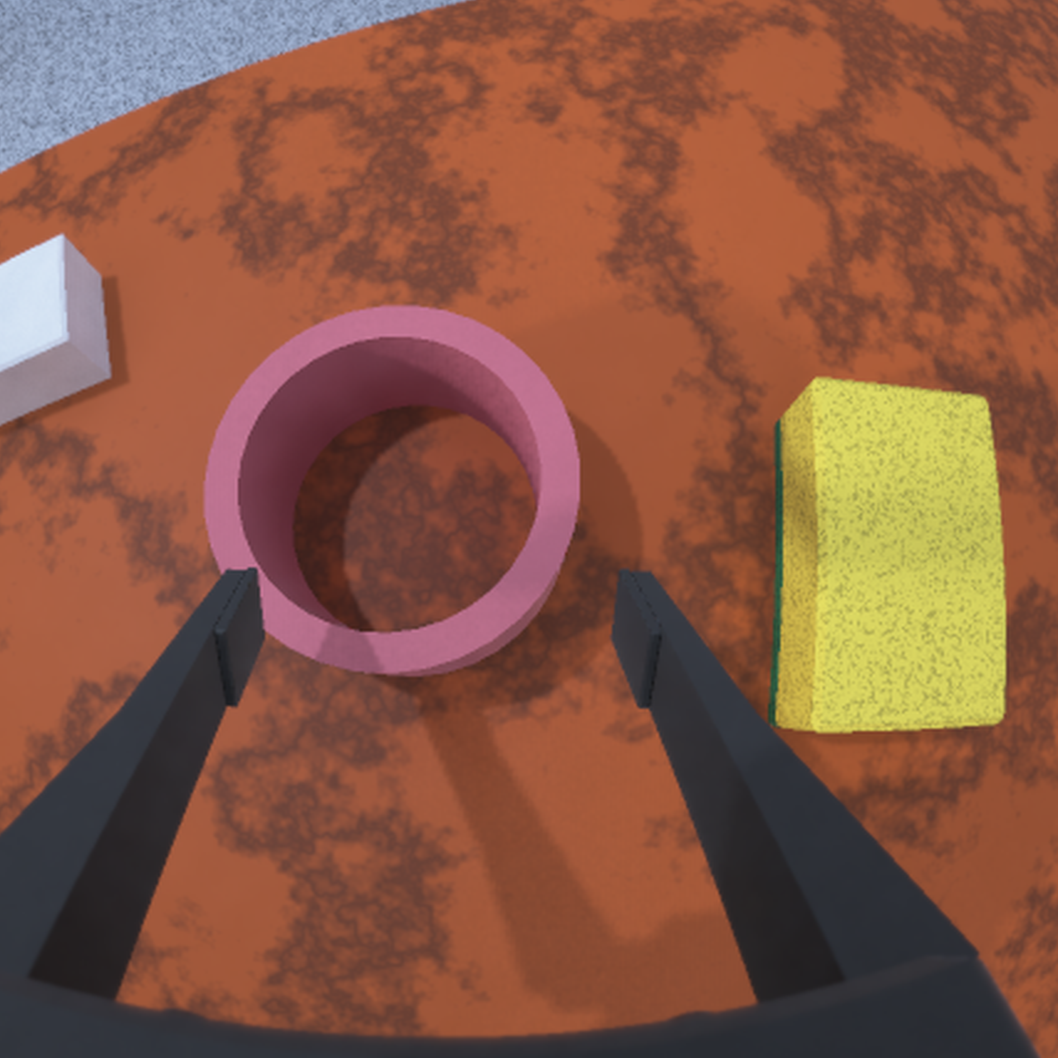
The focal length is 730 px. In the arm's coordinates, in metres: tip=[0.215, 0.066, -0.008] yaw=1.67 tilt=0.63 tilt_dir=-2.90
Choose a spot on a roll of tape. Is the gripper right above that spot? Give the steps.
Roll of tape: at (345, 392)
Where the gripper would land, going straight down: (449, 618)
Offset right in the image ~ -0.032 m
Offset up in the image ~ 0.069 m
Image right, in the arm's axes = (cos(yaw), sin(yaw)) = (cos(1.67), sin(1.67)) = (-0.099, 0.995)
Image up, in the arm's axes = (-sin(yaw), cos(yaw)) = (-0.995, -0.099)
Move = offset right * image right + offset up * image up = -0.032 * (-0.099, 0.995) + 0.069 * (-0.995, -0.099) = (-0.065, -0.039) m
Goal = tip + move = (0.215, 0.066) + (-0.065, -0.039) = (0.150, 0.027) m
Length of the move = sqrt((-0.065)**2 + (-0.039)**2) = 0.076 m
Lined up (within 0.02 m)? 0.076 >= 0.02, so no
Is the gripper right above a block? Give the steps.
Block: at (13, 340)
Where the gripper would land, going straight down: (449, 618)
Offset right in the image ~ -0.153 m
Offset up in the image ~ 0.091 m
Image right, in the arm's axes = (cos(yaw), sin(yaw)) = (cos(1.67), sin(1.67)) = (-0.099, 0.995)
Image up, in the arm's axes = (-sin(yaw), cos(yaw)) = (-0.995, -0.099)
Move = offset right * image right + offset up * image up = -0.153 * (-0.099, 0.995) + 0.091 * (-0.995, -0.099) = (-0.075, -0.161) m
Goal = tip + move = (0.215, 0.066) + (-0.075, -0.161) = (0.140, -0.095) m
Length of the move = sqrt((-0.075)**2 + (-0.161)**2) = 0.178 m
Lined up (within 0.02 m)? 0.178 >= 0.02, so no
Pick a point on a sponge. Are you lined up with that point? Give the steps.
Sponge: at (888, 561)
Where the gripper would land, going straight down: (449, 618)
Offset right in the image ~ 0.115 m
Offset up in the image ~ 0.009 m
Image right, in the arm's axes = (cos(yaw), sin(yaw)) = (cos(1.67), sin(1.67)) = (-0.099, 0.995)
Image up, in the arm's axes = (-sin(yaw), cos(yaw)) = (-0.995, -0.099)
Move = offset right * image right + offset up * image up = 0.115 * (-0.099, 0.995) + 0.009 * (-0.995, -0.099) = (-0.020, 0.114) m
Goal = tip + move = (0.215, 0.066) + (-0.020, 0.114) = (0.195, 0.180) m
Length of the move = sqrt((-0.020)**2 + 0.114**2) = 0.116 m
Lined up (within 0.02 m)? 0.116 >= 0.02, so no
